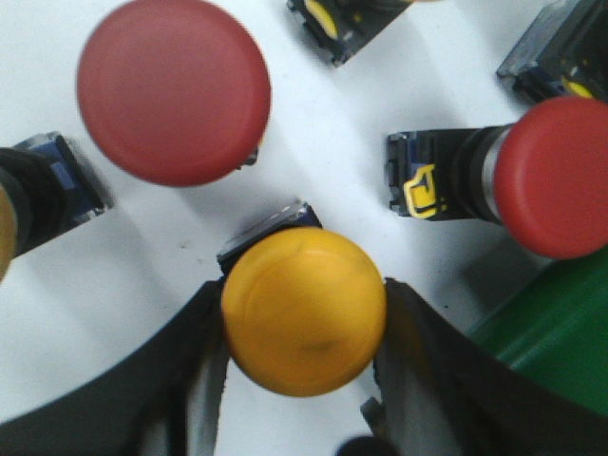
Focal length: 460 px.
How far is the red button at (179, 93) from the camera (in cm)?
8.9
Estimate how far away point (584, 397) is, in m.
0.122
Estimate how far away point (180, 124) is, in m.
0.093
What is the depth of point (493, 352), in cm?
12.2
